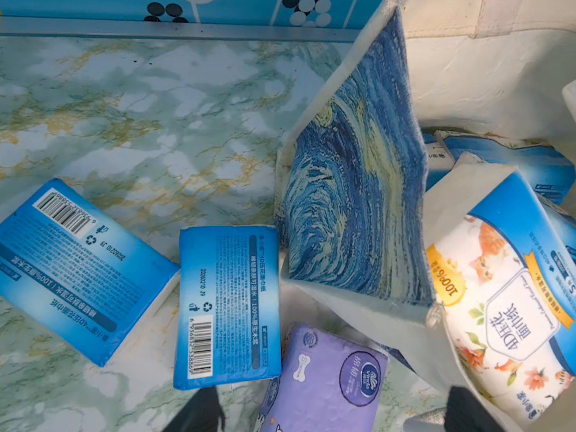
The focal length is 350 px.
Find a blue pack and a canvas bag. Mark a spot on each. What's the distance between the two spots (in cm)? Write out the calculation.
Blue pack: pixel (60, 259), depth ≈ 28.6 cm
Canvas bag: pixel (504, 37), depth ≈ 24.7 cm
Difference in the image plane ≈ 37.0 cm
Depth difference = 28.6 - 24.7 = 3.9 cm
Distance = √(difference in the image plane² + depth difference²) = √(37.0² + 3.9²) = 37.2 cm
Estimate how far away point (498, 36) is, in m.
0.24
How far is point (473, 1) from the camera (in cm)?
21.5
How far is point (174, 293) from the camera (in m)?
0.37
